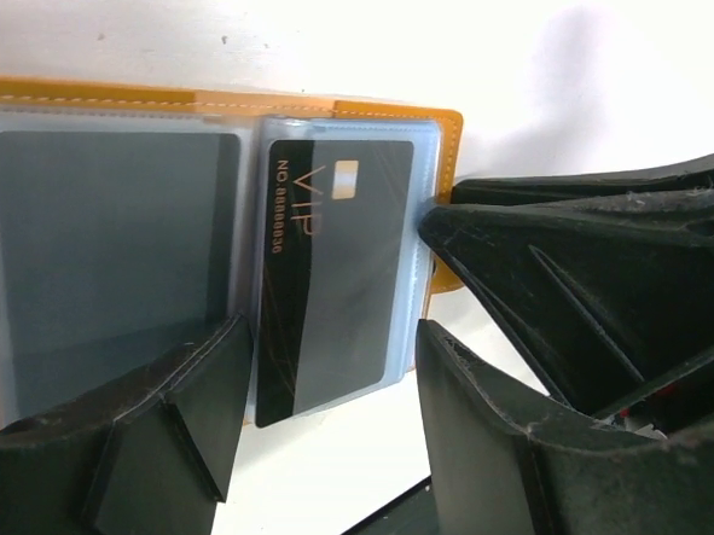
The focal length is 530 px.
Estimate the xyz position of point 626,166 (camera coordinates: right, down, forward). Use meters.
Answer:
(0.150, -0.057, 0.294)

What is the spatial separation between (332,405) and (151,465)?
0.368 feet

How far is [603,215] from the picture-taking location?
148mm

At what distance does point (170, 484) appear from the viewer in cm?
8.5

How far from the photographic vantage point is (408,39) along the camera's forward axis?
0.529 feet

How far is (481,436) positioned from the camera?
0.237 feet

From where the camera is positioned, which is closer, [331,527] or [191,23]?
[191,23]

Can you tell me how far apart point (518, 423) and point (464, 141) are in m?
0.14

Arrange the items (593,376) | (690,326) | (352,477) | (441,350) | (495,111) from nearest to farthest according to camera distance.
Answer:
(441,350), (690,326), (593,376), (495,111), (352,477)

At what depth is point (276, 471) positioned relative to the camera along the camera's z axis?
0.19 metres

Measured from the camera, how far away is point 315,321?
6.51 inches

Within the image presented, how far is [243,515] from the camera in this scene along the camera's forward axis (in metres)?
0.19

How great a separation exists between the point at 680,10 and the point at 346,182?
23.2 centimetres

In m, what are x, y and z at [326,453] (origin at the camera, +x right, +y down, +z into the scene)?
(-0.012, 0.075, 0.209)

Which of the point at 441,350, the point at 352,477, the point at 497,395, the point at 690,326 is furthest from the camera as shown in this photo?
the point at 352,477

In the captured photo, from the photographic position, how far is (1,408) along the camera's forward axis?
0.12 metres

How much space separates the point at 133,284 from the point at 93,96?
0.145ft

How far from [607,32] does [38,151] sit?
23.1 cm

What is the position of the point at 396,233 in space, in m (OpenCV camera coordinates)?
(0.013, -0.011, 0.176)

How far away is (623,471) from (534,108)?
0.660ft

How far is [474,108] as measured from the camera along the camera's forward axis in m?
0.19

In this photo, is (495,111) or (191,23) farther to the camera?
(495,111)

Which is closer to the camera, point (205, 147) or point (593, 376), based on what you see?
point (205, 147)
